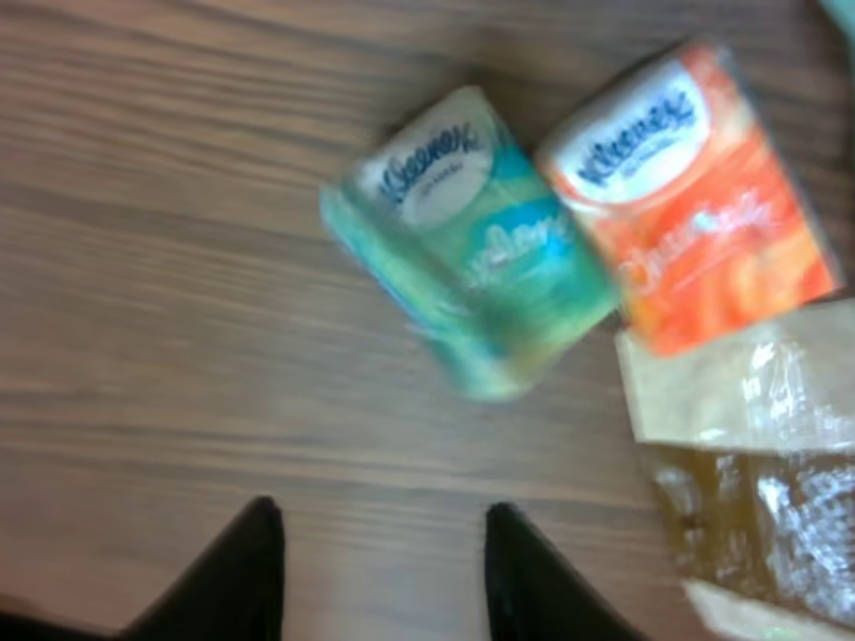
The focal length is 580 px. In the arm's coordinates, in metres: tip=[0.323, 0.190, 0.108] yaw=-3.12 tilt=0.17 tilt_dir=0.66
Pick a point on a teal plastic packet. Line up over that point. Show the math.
Teal plastic packet: at (446, 214)
Going straight down, the gripper lands at: (439, 299)
Error right in the image: about 0.001 m
Error up in the image: about 0.024 m
Image right, in the arm's axes = (cos(yaw), sin(yaw)) = (cos(-3.12), sin(-3.12)) = (-1.000, -0.022)
Image up, in the arm's axes = (-sin(yaw), cos(yaw)) = (0.022, -1.000)
Move = error right * image right + error up * image up = 0.001 * (-1.000, -0.022) + 0.024 * (0.022, -1.000) = (0.000, -0.024) m
Target = tip + move = (0.323, 0.190) + (0.000, -0.024) = (0.323, 0.166) m
Distance to move = sqrt(0.000^2 + (-0.024)^2) = 0.024 m
Lined up to begin with (within 0.02 m)? 0.024 >= 0.02, so no
